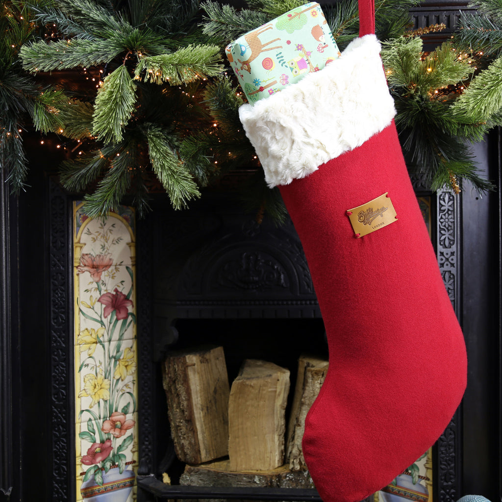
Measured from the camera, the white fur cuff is 92 cm away.
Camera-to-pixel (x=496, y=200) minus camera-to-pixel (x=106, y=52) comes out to 33 cm.
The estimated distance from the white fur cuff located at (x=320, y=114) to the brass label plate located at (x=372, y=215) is 17 cm.
